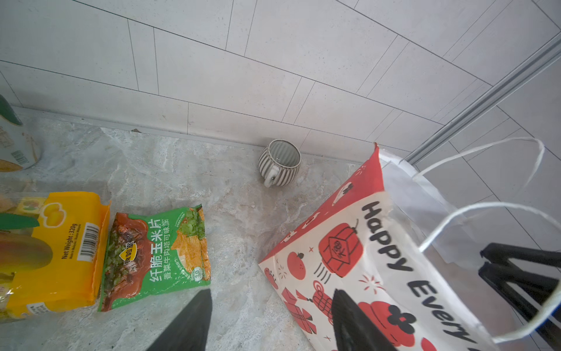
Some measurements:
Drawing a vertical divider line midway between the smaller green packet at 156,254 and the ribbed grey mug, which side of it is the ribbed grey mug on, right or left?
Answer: right
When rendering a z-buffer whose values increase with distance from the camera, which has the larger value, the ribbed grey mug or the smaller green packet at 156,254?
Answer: the ribbed grey mug
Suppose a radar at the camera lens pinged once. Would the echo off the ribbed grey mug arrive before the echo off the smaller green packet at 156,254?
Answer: no
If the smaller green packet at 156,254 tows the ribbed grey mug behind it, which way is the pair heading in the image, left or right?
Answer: left
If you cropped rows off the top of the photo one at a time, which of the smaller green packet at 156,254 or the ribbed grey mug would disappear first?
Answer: the ribbed grey mug
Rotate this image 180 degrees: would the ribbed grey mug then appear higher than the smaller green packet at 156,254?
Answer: no
